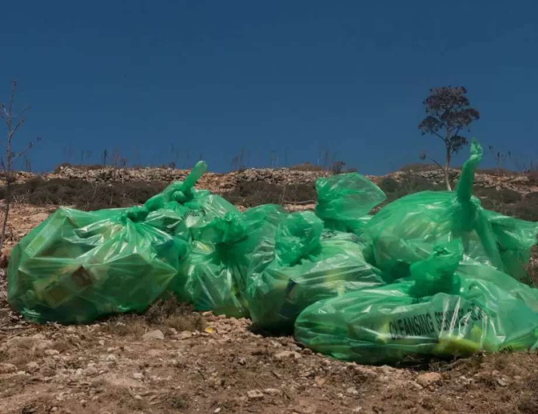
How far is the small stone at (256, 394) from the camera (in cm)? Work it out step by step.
Edges: (246, 394), (263, 394)
Real size ≈ 6.6 cm
Size in pixels = 263 − 246 = 17 px
Focal length ≈ 560 px
Distance from the camera = focal length × real size / size in pixels = 560 × 6.6 / 17 = 217.4 cm
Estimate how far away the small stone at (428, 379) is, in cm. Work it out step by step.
Edges: (417, 382), (440, 374)
Real size ≈ 10.1 cm
Size in pixels = √((440 − 417)² + (382 − 374)²) = 24 px
Distance from the camera = focal length × real size / size in pixels = 560 × 10.1 / 24 = 235.7 cm
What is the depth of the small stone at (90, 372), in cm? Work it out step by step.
Edges: (82, 372), (98, 372)
Real size ≈ 7.0 cm
Size in pixels = 98 − 82 = 16 px
Distance from the camera = focal length × real size / size in pixels = 560 × 7.0 / 16 = 245.0 cm
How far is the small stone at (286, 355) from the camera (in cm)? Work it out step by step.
Edges: (274, 356), (300, 354)
Real size ≈ 12.3 cm
Size in pixels = √((300 − 274)² + (356 − 354)²) = 26 px
Distance from the camera = focal length × real size / size in pixels = 560 × 12.3 / 26 = 264.9 cm
